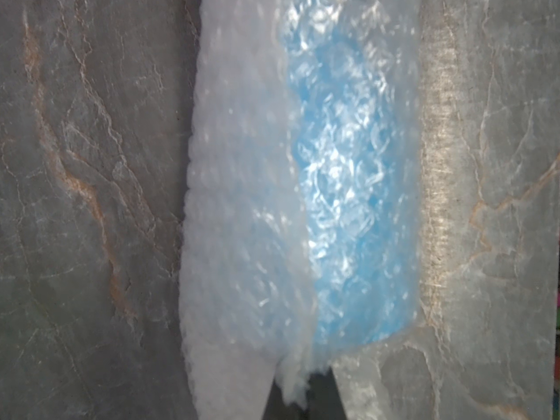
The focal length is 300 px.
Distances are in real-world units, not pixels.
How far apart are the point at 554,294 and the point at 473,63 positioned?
122 mm

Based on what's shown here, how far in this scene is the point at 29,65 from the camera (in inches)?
6.97

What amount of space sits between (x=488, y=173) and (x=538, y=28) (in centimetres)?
7.4

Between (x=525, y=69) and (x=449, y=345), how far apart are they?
0.14 metres

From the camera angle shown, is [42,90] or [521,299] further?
[42,90]

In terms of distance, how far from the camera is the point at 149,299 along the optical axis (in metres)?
0.18

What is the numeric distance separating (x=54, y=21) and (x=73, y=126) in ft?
0.19

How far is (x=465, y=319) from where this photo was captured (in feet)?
0.52

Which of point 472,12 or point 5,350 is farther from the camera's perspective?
point 5,350

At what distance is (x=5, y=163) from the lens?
0.604 feet

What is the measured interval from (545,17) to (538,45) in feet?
0.04

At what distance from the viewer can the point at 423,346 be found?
162 millimetres

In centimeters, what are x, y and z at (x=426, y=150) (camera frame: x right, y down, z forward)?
(7.8, -3.0, 15.3)

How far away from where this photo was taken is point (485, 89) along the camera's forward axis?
14.7 centimetres

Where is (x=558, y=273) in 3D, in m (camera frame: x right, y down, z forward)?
(0.152, 0.032, 0.154)

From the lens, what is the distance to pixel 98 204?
0.587 feet

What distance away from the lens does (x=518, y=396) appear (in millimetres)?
158

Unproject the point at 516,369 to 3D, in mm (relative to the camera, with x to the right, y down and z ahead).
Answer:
(128, 81, 157)

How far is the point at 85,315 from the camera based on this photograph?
18.6 centimetres

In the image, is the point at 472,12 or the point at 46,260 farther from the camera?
the point at 46,260

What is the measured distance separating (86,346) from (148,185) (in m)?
0.10
